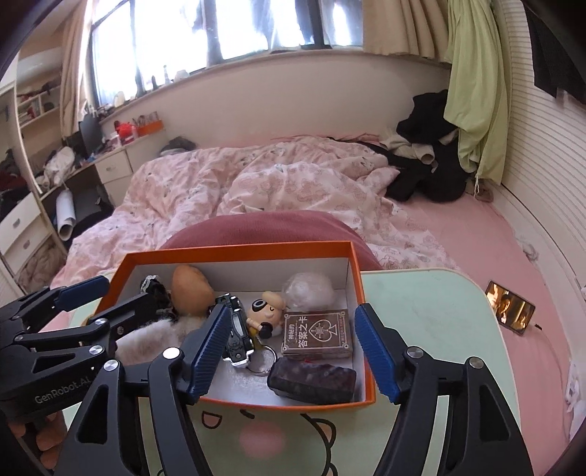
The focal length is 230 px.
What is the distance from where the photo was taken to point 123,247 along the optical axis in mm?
571

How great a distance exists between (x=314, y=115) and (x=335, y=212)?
36.04 inches

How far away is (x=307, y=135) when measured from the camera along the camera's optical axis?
117.7 cm

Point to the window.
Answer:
(234, 29)

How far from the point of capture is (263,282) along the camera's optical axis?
215 millimetres

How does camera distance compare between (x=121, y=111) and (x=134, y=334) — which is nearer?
(x=134, y=334)

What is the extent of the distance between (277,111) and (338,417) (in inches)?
53.61

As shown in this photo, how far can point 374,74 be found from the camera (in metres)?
0.890

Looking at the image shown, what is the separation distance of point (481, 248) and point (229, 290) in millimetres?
681

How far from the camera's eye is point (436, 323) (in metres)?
0.181

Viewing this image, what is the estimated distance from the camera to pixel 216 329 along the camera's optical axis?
93 mm

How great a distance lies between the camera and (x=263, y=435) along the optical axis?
132mm

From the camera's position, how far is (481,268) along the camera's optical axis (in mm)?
441

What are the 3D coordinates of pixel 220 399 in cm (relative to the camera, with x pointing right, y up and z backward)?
(-6.2, -12.8, -15.4)

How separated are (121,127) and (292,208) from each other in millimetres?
1333

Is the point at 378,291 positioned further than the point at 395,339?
Yes

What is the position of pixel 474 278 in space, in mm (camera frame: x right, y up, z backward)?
(448, -72, -421)

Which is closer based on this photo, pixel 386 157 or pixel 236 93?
pixel 386 157
